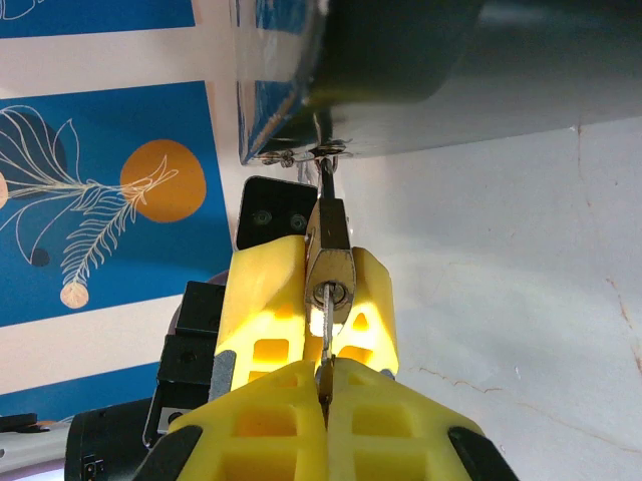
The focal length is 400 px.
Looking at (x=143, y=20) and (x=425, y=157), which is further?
(x=143, y=20)

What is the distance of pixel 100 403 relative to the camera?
764mm

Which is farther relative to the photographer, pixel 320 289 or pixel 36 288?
pixel 36 288

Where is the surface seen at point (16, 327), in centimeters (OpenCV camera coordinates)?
(-56.8, 16.3, 73.3)

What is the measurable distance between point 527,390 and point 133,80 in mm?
829

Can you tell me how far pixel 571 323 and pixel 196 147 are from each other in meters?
0.76

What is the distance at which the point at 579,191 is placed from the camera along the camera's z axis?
125 millimetres

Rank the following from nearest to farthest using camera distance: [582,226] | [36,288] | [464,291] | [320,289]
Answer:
[320,289] < [582,226] < [464,291] < [36,288]

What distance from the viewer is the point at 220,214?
794mm

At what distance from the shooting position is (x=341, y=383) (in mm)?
79

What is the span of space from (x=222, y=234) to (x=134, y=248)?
16.9 cm

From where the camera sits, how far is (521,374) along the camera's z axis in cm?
16.9

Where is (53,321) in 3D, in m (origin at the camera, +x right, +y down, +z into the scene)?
(-0.506, 0.154, 0.744)

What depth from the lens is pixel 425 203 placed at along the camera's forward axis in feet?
0.75

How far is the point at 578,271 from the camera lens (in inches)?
5.16

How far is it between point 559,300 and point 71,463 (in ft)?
0.74

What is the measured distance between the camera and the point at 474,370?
206 mm

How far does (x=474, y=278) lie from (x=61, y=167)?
31.46 inches

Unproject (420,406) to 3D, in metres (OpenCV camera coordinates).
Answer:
(0.018, 0.030, 0.070)

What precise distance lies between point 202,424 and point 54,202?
833mm

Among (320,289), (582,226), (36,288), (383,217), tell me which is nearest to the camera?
(320,289)

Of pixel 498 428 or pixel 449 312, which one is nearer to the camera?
pixel 498 428

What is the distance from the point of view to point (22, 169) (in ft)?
2.38
